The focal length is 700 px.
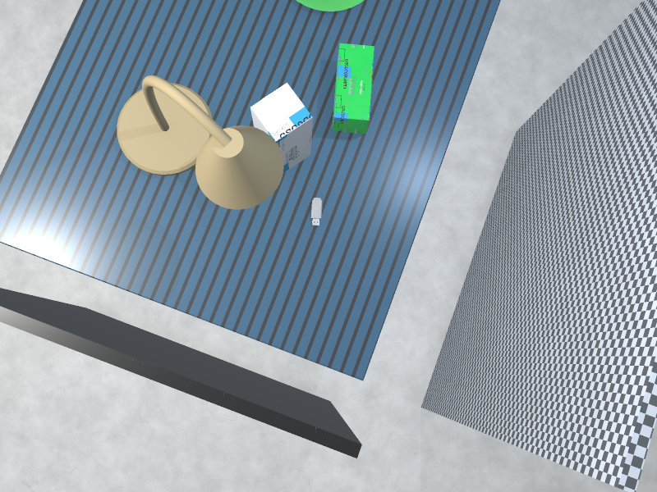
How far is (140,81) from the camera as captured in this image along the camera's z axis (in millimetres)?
1233

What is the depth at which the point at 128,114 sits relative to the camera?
3.951 ft

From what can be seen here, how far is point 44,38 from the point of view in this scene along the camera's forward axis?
205.6 centimetres

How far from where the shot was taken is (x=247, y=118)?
48.46 inches

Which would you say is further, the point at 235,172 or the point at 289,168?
the point at 289,168

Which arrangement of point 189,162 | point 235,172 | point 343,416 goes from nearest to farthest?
point 235,172 → point 189,162 → point 343,416

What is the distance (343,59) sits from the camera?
3.868 feet

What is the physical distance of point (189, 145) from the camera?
1.200m

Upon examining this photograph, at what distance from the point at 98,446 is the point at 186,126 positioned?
1.076 m

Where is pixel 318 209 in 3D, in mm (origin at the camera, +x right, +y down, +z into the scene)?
(-18, -63, 1201)

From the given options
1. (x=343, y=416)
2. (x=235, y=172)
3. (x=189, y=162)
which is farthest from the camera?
(x=343, y=416)

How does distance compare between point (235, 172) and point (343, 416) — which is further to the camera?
point (343, 416)

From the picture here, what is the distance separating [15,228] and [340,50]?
2.062ft

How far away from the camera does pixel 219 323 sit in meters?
1.172

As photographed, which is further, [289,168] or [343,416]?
[343,416]

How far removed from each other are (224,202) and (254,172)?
6.8cm

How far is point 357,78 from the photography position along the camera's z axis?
1175 mm

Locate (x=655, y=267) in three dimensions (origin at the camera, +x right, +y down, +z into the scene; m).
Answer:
(0.397, 0.026, 0.848)

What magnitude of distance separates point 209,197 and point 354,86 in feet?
1.187

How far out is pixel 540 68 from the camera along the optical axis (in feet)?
6.916

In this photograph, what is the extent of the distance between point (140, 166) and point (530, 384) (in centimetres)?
74.6

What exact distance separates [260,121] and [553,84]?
4.458ft

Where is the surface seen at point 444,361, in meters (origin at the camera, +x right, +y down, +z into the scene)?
(0.308, 0.306, 1.852)
